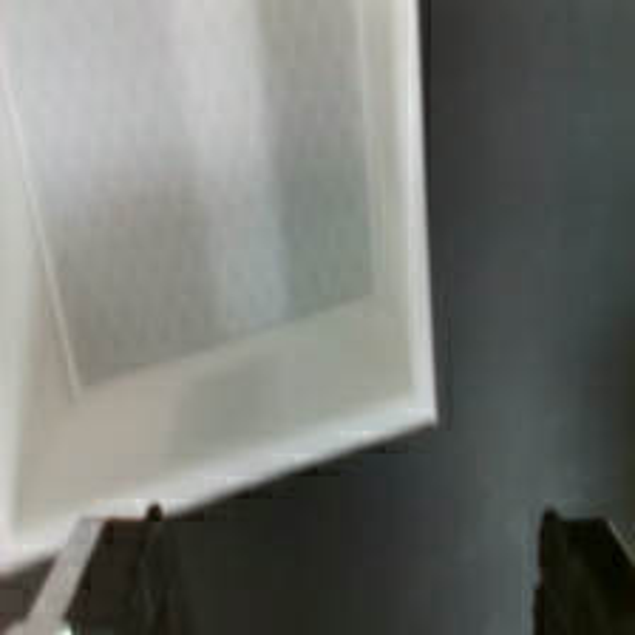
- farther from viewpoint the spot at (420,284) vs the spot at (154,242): The spot at (154,242).
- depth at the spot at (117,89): 12.5 centimeters.
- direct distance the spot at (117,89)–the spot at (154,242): 2.6 centimeters.
